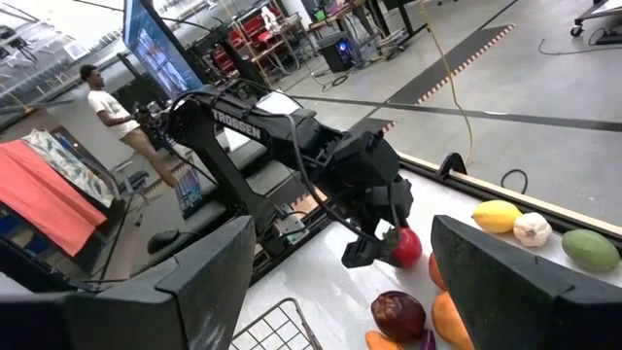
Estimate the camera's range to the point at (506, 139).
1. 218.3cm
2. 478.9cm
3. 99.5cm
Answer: 1
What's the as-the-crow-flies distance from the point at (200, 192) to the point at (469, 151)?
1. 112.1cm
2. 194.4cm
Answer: 2
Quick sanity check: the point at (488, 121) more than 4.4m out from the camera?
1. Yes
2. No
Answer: 2
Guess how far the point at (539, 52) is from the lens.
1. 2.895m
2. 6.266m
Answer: 1
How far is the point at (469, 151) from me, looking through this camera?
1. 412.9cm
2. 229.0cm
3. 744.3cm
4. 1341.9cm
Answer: 2
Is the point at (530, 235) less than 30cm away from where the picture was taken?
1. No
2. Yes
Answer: 1
